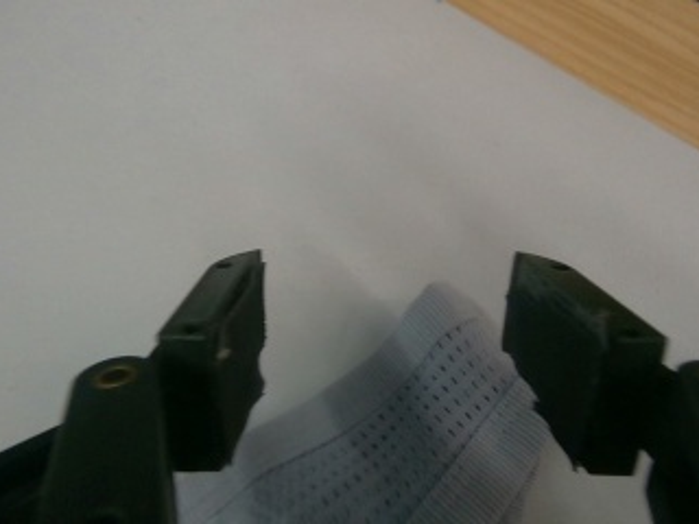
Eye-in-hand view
does the camera sit more than 0.13 metres from the point at <597, 134>
yes
I want the one farther from the camera, the point at <186, 221> or the point at <582, 415>. Reply in plain English.
The point at <186, 221> is further.
Nearer to camera: the point at <614, 193>, or the point at <378, 472>? Reply in plain English.
That's the point at <378, 472>.
Depth reading at the point at <73, 291>? Reply in plain English.
Its depth is about 0.161 metres.
